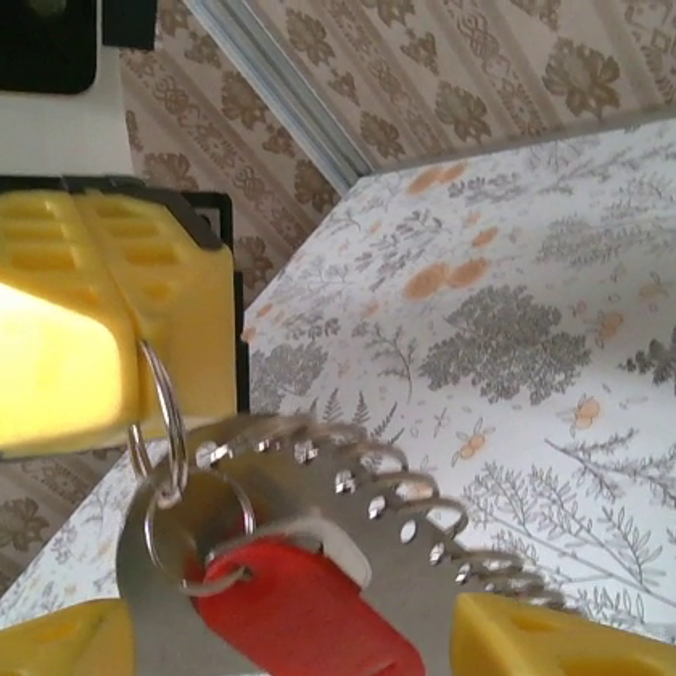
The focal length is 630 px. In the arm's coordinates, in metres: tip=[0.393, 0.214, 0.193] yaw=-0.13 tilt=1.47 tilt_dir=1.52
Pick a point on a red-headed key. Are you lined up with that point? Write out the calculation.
Red-headed key: pixel (305, 631)
Spot straight below the gripper: below the picture
Gap right in the picture ≈ -0.005 m
Gap up in the picture ≈ 0.006 m
Picture right, in the arm's axes = (cos(yaw), sin(yaw)) = (cos(-0.13), sin(-0.13)) = (0.992, -0.130)
Picture up, in the arm's axes = (-sin(yaw), cos(yaw)) = (0.130, 0.992)
Move = gap right * picture right + gap up * picture up = -0.005 * (0.992, -0.130) + 0.006 * (0.130, 0.992) = (-0.004, 0.007) m
New position = tip + move = (0.393, 0.214) + (-0.004, 0.007) = (0.389, 0.221) m
Distance to move = sqrt((-0.004)^2 + 0.007^2) = 0.008 m
Lined up (within 0.02 m)? 0.008 < 0.02, so yes
